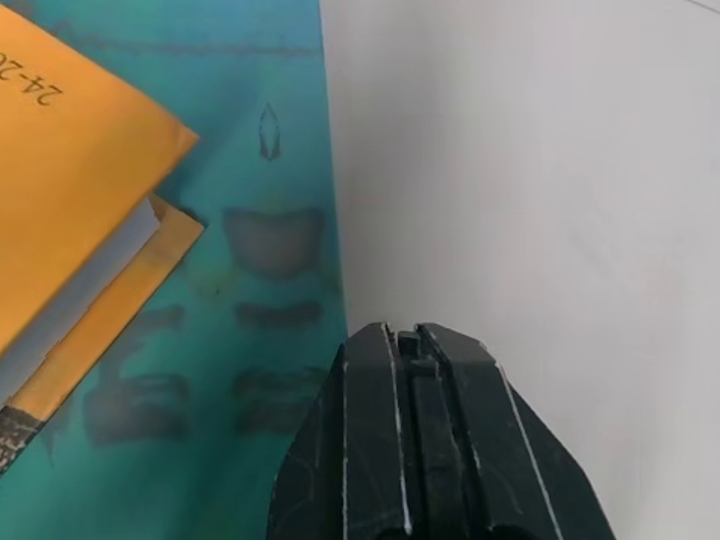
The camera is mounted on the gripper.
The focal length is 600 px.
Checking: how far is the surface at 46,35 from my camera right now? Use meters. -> 0.096 m
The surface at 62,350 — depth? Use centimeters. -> 9.6 cm
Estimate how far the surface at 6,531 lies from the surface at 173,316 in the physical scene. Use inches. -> 1.6 in
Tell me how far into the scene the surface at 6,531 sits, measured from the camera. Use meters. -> 0.085 m
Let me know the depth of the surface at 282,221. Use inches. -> 4.4 in
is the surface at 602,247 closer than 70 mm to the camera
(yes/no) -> No
